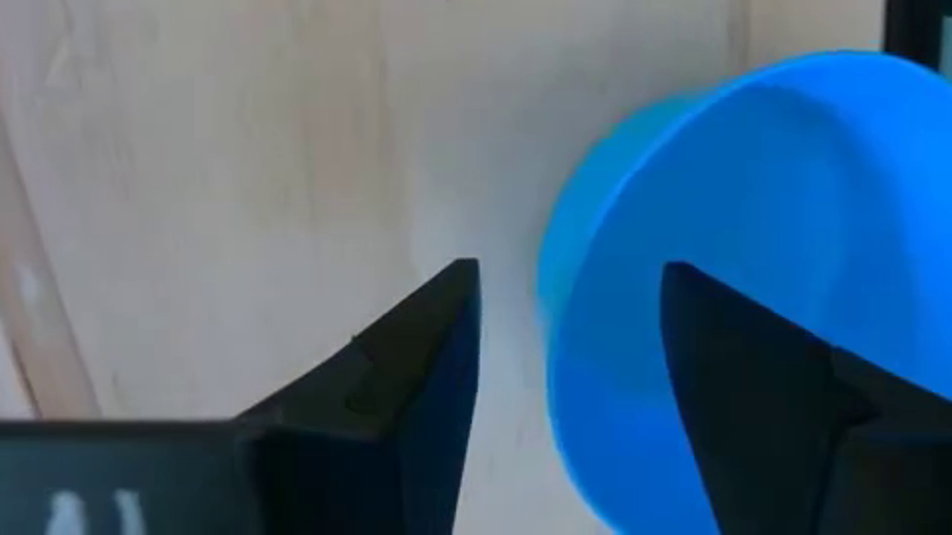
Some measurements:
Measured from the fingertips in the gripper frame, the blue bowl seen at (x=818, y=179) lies 6.3 cm to the right, 0.2 cm up and 5.4 cm forward.
